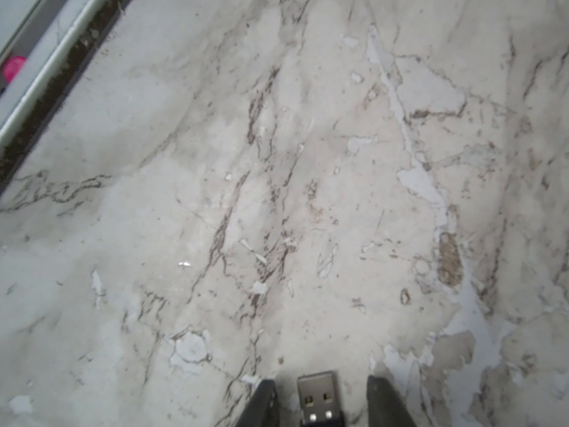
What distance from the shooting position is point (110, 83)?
12.6cm

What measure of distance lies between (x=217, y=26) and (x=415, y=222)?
0.105 meters

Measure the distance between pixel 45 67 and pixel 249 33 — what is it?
3.09 inches

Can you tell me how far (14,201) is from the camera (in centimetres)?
12.1

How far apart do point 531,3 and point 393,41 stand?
2.27 inches

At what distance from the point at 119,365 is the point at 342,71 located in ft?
0.415

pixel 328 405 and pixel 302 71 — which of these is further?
pixel 302 71

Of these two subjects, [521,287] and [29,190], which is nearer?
[521,287]

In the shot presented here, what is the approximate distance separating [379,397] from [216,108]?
10.8 centimetres

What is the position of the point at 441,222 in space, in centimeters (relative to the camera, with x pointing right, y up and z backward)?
(5.6, -0.3, -10.1)

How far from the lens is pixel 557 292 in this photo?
0.092 metres

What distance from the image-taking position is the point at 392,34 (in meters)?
0.116

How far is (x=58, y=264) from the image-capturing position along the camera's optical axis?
0.114 m

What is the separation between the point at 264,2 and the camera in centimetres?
12.5

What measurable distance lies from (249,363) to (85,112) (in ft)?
0.352

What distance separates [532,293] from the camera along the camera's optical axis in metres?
0.093

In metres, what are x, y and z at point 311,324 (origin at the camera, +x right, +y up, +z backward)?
(0.010, -0.035, -0.100)

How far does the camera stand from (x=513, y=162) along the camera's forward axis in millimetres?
102

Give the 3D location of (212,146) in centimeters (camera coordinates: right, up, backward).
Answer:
(-2.6, 2.3, -11.6)

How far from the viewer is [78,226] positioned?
0.116m

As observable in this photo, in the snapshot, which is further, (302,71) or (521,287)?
(302,71)
